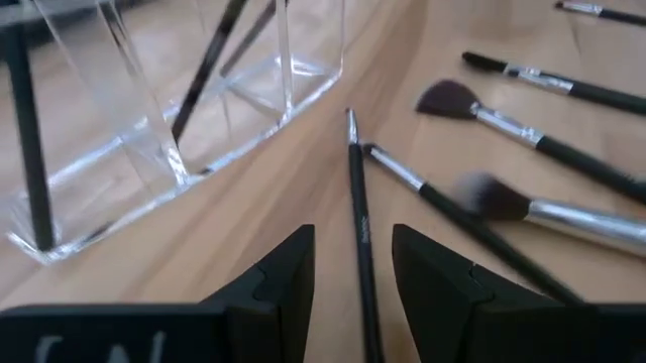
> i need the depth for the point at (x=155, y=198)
Close to 14.4 centimeters.
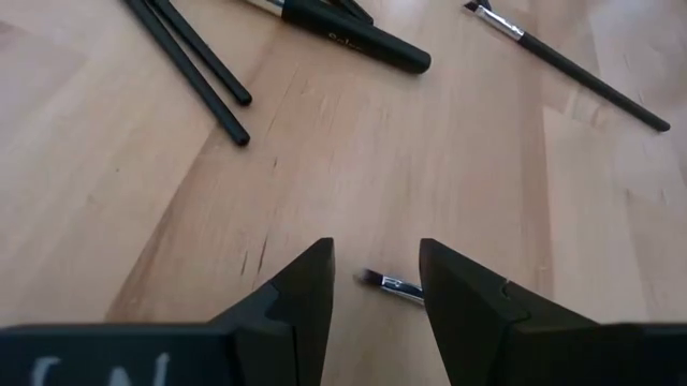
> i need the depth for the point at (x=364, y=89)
Close to 14.9 centimeters.
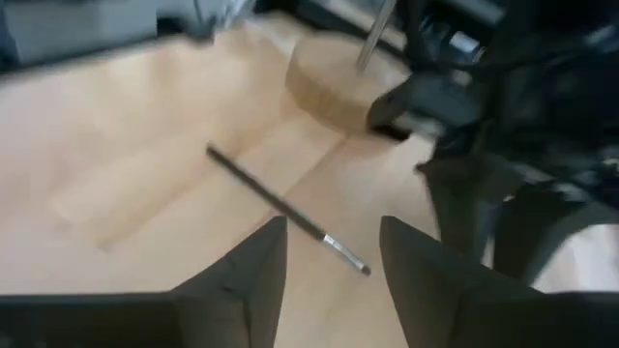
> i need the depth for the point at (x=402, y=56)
Close to 41.8 centimeters.
